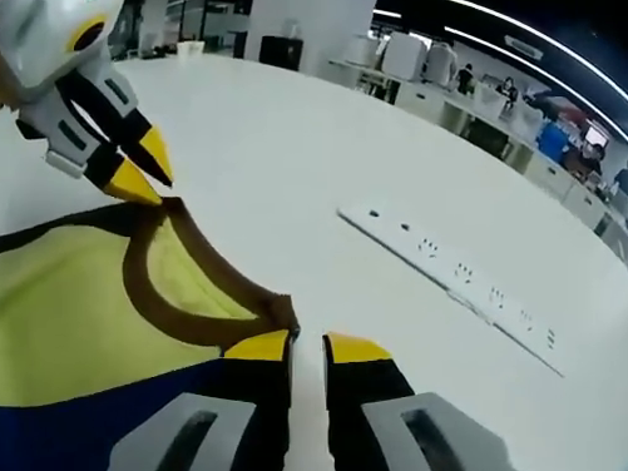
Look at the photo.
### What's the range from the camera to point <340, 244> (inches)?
It's 8 inches away.

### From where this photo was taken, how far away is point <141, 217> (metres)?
0.18 metres.

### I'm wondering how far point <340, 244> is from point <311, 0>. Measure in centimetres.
281 centimetres

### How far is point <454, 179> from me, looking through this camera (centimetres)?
Roughly 38 centimetres.

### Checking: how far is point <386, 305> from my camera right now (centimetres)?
Maybe 18 centimetres.

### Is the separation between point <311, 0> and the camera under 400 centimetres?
Yes

